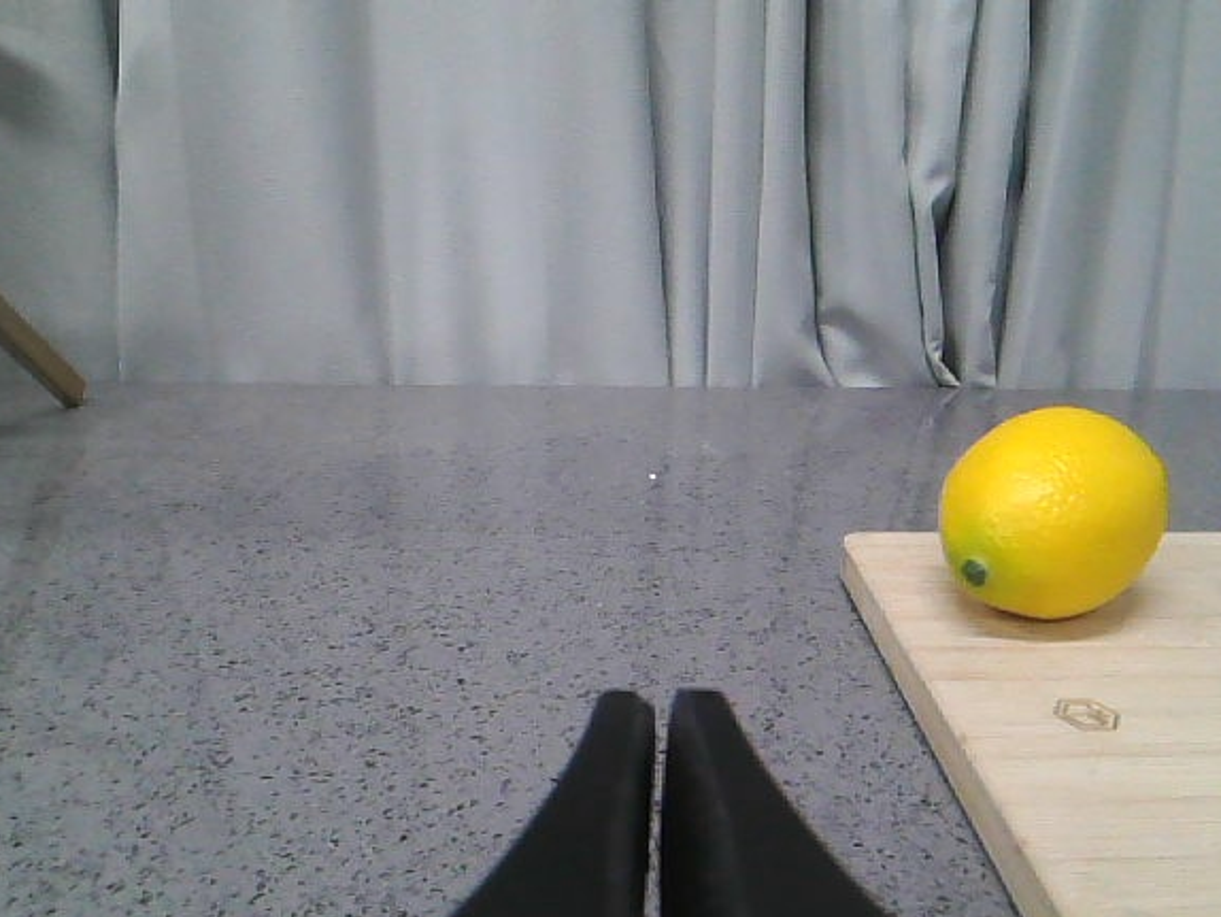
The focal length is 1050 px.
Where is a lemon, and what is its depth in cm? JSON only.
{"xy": [1056, 513], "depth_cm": 32.6}
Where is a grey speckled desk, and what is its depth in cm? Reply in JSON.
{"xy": [409, 598], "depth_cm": 40.7}
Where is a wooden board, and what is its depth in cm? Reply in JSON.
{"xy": [1173, 790], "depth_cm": 26.6}
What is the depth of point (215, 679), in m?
0.35
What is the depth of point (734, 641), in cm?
37.8
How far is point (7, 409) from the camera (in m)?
0.66
